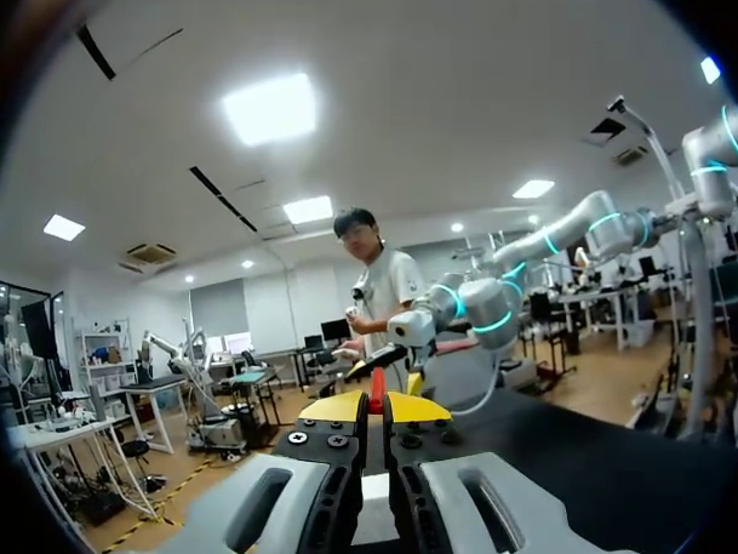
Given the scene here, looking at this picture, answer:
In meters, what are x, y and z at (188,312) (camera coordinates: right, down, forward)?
(-4.259, 0.795, 4.919)

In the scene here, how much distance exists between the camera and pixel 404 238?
4646mm

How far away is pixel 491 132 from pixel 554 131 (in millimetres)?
855

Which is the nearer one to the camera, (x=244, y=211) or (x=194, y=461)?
(x=194, y=461)

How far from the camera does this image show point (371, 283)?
1.068 m

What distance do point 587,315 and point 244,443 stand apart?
5024 mm

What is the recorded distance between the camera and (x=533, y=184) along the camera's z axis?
132.48 inches

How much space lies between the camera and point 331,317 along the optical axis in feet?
16.603

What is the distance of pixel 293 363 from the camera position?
4685mm

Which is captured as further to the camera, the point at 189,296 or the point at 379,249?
the point at 189,296

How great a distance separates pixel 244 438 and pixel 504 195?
4961mm

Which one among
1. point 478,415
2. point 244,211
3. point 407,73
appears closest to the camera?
point 478,415

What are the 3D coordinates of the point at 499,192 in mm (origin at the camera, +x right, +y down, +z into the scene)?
(2088, -1381, 3587)

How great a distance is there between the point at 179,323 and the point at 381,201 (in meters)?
4.959

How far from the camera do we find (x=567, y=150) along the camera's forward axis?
231.4 centimetres

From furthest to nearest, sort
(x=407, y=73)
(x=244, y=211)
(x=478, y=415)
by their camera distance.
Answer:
(x=244, y=211) → (x=407, y=73) → (x=478, y=415)

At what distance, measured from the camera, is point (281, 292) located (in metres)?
5.101

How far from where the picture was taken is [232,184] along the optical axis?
2178 mm

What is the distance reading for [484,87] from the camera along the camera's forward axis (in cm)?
146.8

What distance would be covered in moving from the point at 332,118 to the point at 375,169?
3.072 feet

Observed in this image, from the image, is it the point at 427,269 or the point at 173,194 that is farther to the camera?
the point at 427,269

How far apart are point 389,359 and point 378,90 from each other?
69.96 inches

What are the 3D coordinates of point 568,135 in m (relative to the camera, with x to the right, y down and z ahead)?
(2.317, -1.698, 1.972)
